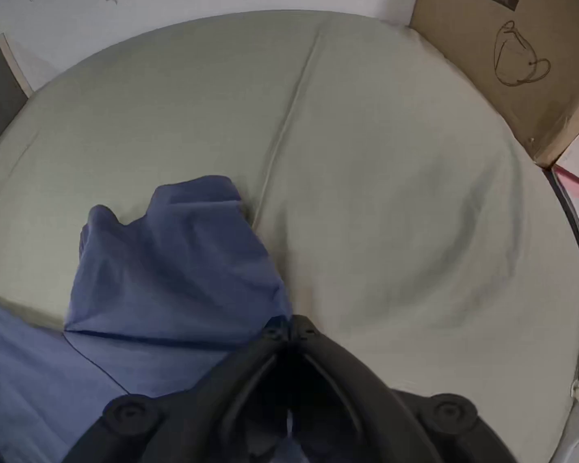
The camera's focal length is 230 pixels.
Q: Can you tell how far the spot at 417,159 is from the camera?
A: Approx. 17.8 centimeters
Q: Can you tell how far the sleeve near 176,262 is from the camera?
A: Approx. 11.7 centimeters
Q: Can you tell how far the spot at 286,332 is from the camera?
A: Approx. 9.4 centimeters
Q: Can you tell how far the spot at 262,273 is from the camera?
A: Approx. 11.8 centimeters
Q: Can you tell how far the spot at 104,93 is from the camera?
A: Approx. 25.0 centimeters
